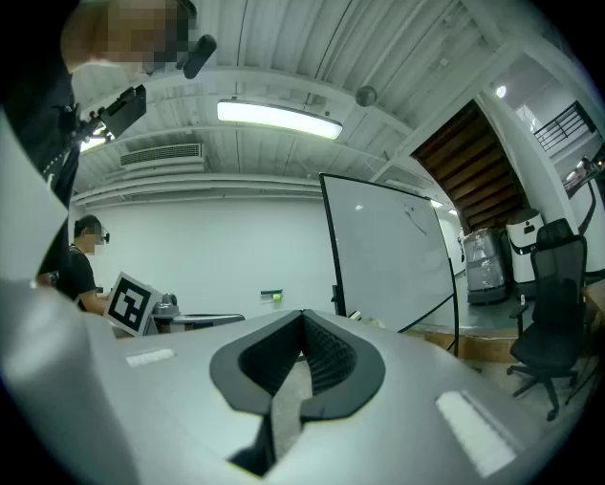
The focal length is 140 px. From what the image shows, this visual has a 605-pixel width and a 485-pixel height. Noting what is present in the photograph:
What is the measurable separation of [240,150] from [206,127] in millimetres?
586

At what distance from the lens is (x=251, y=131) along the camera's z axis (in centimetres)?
140.2

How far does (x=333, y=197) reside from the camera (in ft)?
2.291

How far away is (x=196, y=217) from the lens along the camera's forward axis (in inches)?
76.71

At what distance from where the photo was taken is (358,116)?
1.298 metres

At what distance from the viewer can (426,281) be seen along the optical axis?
0.750 metres

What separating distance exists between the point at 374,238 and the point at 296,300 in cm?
163.1

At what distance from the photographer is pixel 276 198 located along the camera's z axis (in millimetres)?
2383

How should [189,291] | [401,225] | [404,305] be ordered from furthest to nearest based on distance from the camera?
1. [189,291]
2. [401,225]
3. [404,305]

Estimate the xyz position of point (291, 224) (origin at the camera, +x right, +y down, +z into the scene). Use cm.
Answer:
(-17.1, -29.5, 232.2)

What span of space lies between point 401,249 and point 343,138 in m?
1.660

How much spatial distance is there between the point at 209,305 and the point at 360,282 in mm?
2004

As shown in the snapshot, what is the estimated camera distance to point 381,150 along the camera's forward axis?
5.910 ft

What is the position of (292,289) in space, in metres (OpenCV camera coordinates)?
(-0.139, 0.683, 2.045)

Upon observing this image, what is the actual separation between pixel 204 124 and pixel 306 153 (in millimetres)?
1356

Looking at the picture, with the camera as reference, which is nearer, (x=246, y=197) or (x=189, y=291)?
(x=189, y=291)

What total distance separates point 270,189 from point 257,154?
61.8 centimetres

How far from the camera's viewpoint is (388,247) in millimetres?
719

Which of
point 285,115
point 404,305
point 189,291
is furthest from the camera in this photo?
point 189,291

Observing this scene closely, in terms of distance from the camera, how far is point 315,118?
3.485 feet

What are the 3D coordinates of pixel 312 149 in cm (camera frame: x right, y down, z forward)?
(13.3, -128.9, 179.8)

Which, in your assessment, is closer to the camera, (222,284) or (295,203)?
(222,284)

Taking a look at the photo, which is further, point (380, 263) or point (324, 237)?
point (324, 237)
